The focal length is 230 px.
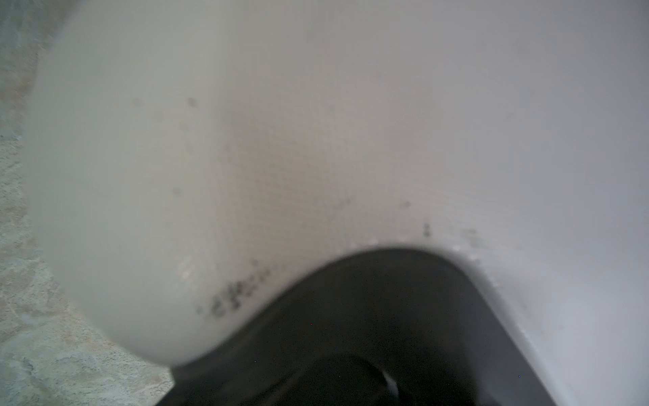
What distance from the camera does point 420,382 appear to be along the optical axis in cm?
6.9

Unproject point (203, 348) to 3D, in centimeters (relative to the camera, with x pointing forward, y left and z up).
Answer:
(14.0, 7.1, -8.1)

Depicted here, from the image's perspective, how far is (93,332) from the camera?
21.0cm

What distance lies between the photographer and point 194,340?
0.140m

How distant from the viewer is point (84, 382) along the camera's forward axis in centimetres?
21.5

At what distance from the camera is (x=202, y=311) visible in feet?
0.451

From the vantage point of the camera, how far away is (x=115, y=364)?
220 mm

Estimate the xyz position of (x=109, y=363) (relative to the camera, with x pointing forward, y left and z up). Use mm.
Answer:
(218, 202, -140)

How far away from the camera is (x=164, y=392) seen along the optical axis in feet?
0.786

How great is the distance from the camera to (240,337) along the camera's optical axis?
131 millimetres

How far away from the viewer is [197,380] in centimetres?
6.6
